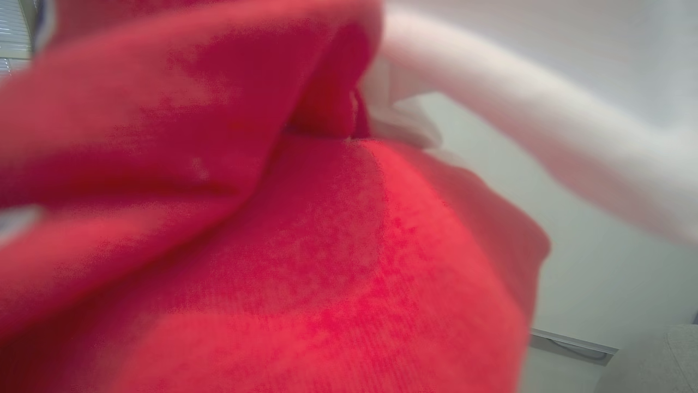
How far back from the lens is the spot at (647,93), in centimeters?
43.3 centimeters
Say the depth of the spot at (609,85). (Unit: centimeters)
45.9 centimeters
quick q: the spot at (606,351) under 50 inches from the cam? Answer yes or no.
yes
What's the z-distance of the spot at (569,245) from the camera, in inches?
22.6 inches
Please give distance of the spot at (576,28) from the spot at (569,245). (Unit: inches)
16.9 inches
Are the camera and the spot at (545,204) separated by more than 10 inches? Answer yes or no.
yes
